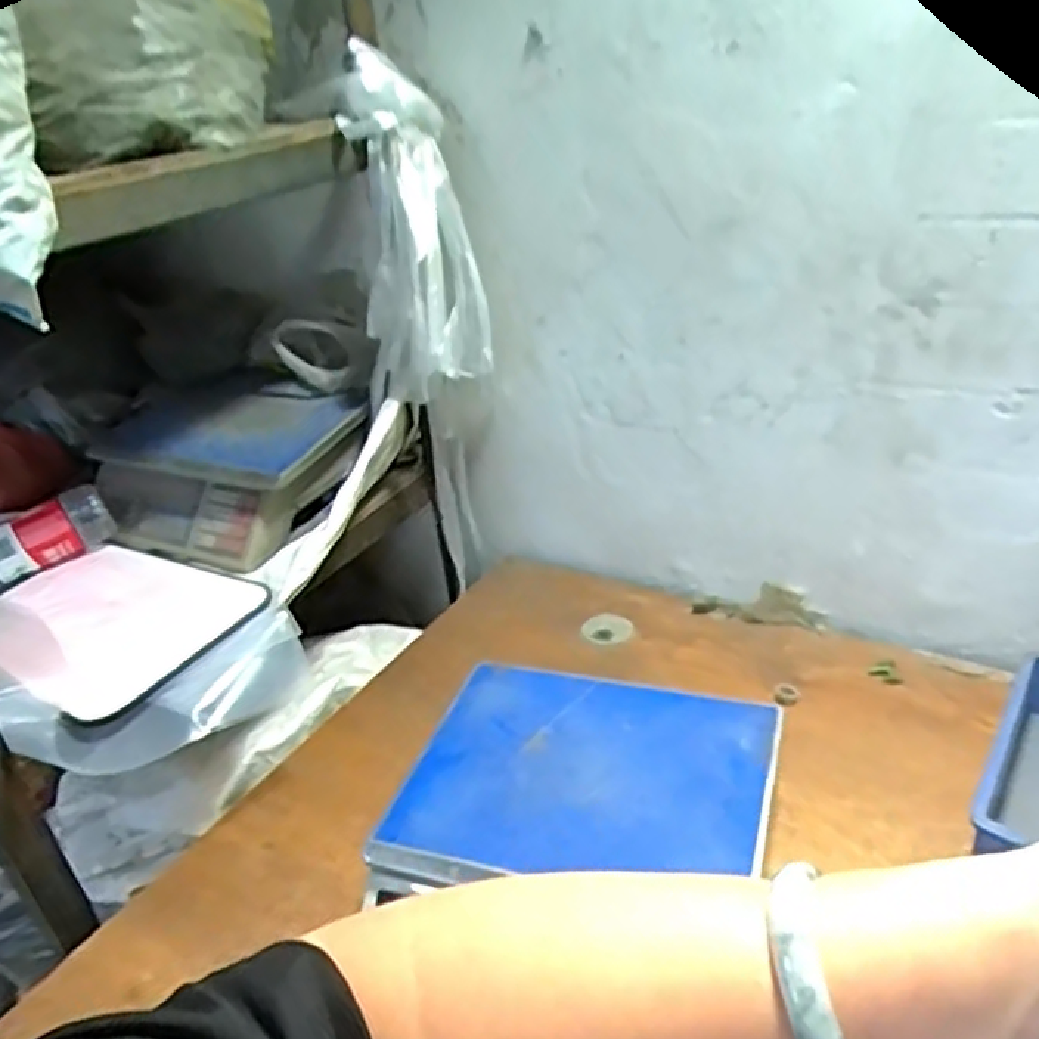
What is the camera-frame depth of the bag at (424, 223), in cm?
95.8
